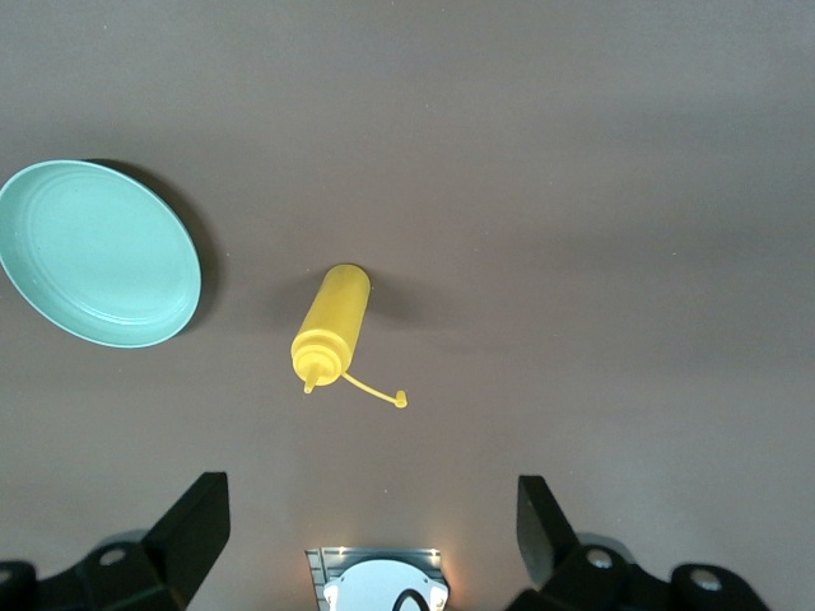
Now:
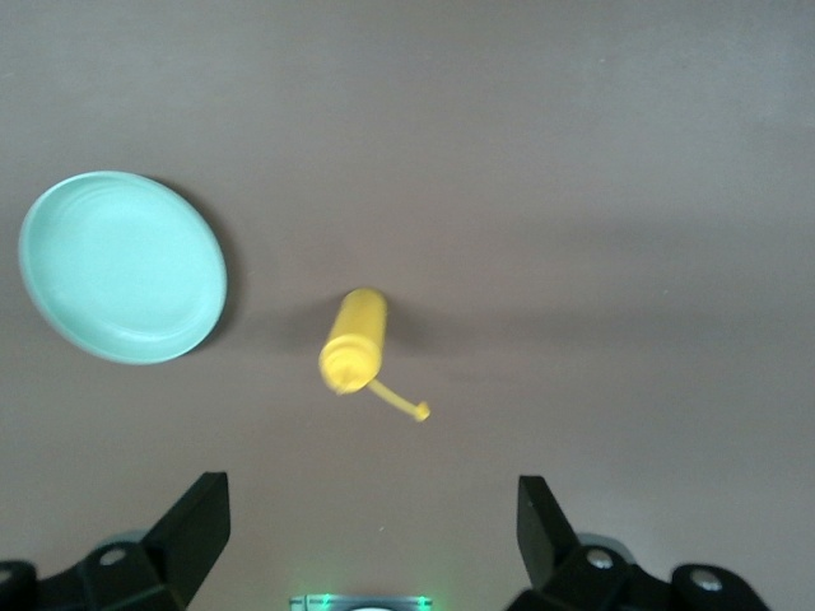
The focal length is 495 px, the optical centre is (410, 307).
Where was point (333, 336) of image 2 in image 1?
[303, 328]
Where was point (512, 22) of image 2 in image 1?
out of view
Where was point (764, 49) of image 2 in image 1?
out of view
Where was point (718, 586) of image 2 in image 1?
on the gripper
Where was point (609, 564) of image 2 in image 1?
on the gripper
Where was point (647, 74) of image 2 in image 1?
out of view
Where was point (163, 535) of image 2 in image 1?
on the gripper
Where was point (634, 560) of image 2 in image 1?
on the gripper
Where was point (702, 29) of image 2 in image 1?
out of view
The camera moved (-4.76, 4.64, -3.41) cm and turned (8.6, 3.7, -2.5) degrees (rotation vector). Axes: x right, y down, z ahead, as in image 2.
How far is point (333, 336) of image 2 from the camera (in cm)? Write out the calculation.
Same point in image 1: (303, 328)
Lens distortion: small
With the camera's turn undone = (303, 328) rotated by (-8.6, -3.7, 2.5) degrees = (264, 399)
Disparity in x = 264 − 333 = -69 px
Pixels from centre = 264 − 410 = -146 px
Depth = (focal length × move right − pixels from centre × move ahead) ÷ disparity = (495 × (-4.76) − (-146) × (-3.41)) ÷ (-69) = (-2356.2 − 497.86) ÷ (-69) = -2854.06 ÷ (-69) = 41.4 cm
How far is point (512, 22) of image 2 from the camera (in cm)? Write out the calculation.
Same point in image 1: out of view, so can't triangulate
Depth by eye ≈ 44.0 cm
